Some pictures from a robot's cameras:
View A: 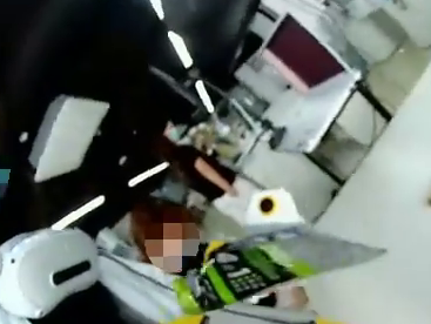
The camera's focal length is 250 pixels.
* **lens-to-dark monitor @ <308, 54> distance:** 0.619 metres.
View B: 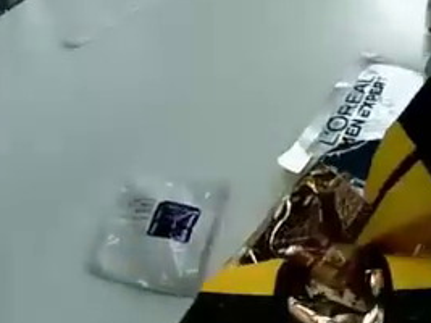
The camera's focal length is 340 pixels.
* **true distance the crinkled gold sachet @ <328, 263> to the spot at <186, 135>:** 0.118 metres.
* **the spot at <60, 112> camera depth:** 0.272 metres.
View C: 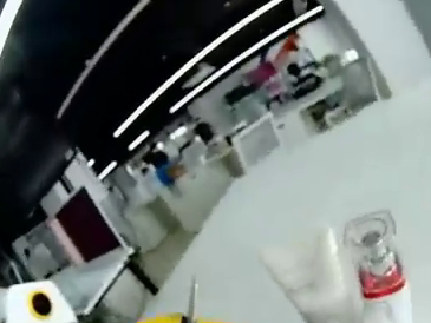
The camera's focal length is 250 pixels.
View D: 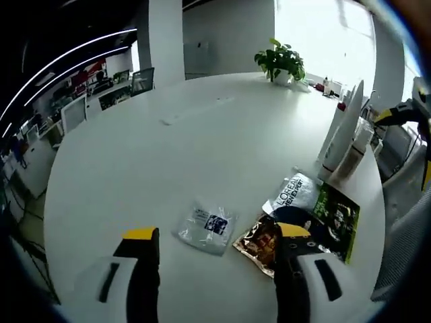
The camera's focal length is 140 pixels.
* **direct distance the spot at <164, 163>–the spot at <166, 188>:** 0.058 metres.
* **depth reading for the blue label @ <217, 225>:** 0.158 metres.
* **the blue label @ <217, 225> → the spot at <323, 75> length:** 2.572 metres.
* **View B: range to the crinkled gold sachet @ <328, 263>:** 0.123 metres.
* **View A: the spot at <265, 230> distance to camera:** 0.308 metres.
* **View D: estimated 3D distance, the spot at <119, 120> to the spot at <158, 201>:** 0.439 metres.
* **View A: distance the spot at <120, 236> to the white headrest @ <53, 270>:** 4.485 metres.
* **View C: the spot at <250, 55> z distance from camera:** 4.245 metres.
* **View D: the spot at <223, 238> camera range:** 0.144 metres.
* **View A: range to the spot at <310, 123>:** 0.633 metres.
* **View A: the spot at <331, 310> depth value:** 0.305 metres.
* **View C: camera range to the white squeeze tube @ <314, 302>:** 0.159 metres.
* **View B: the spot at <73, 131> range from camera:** 0.245 metres.
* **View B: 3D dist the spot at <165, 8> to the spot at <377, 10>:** 0.243 metres.
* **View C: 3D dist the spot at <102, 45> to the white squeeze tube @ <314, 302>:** 3.479 metres.
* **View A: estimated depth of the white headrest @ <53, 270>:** 0.189 metres.
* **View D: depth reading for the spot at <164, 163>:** 0.241 metres.
